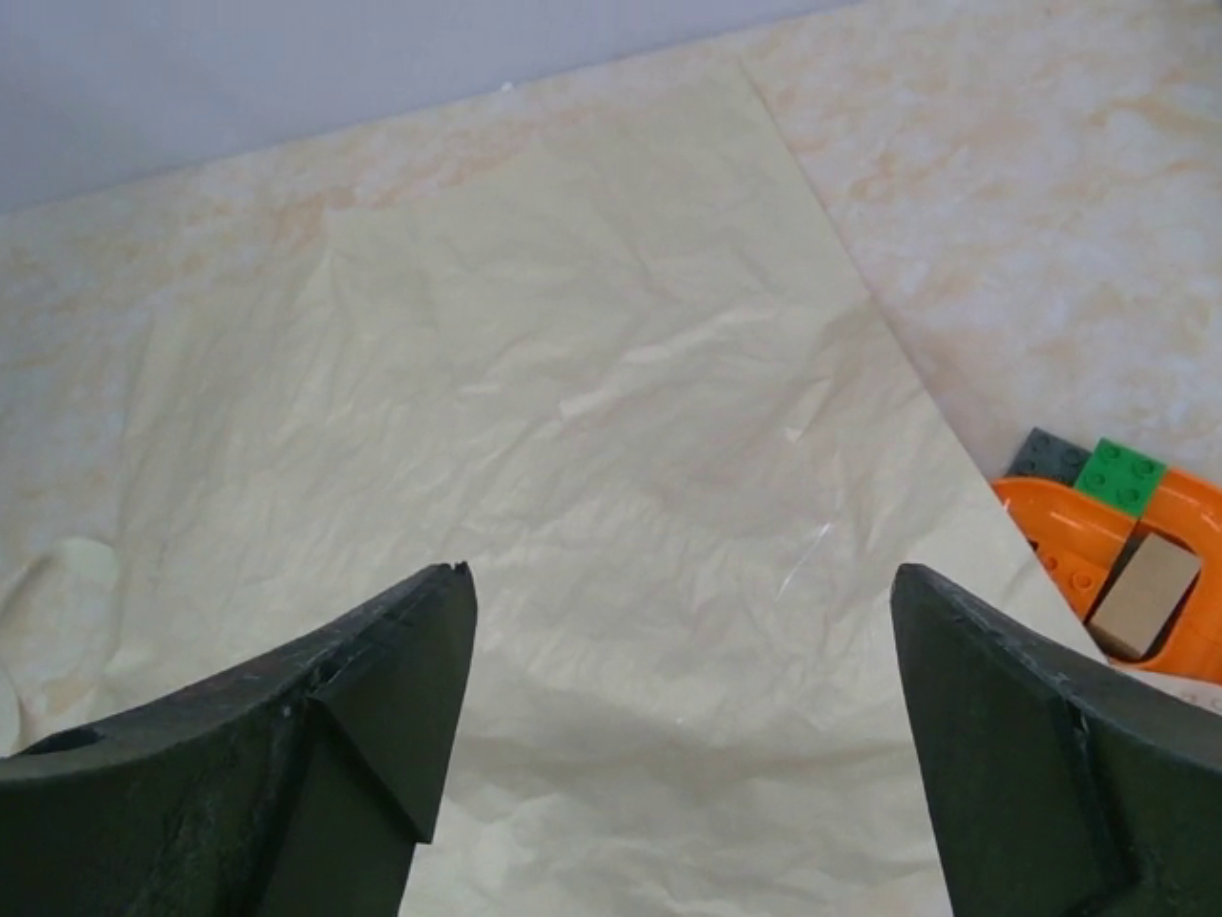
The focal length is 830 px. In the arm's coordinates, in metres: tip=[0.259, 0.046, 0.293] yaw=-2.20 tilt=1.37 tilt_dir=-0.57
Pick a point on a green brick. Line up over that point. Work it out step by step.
Green brick: pixel (1121, 476)
Spot straight below the gripper: (831, 772)
Gap right in the picture ≈ 0.146 m
Gap up in the picture ≈ 0.125 m
Picture right, in the arm's axes = (cos(yaw), sin(yaw)) = (cos(-2.20), sin(-2.20)) = (-0.589, -0.808)
Picture up, in the arm's axes = (-sin(yaw), cos(yaw)) = (0.808, -0.589)
Move = gap right × picture right + gap up × picture up = 0.146 × (-0.589, -0.808) + 0.125 × (0.808, -0.589) = (0.015, -0.192) m
New position = tip + move = (0.259, 0.046) + (0.015, -0.192) = (0.274, -0.146) m
Distance to move = √(0.015² + (-0.192)²) = 0.193 m
Already lined up (within 0.02 m)? 0.193 ≥ 0.02, so no
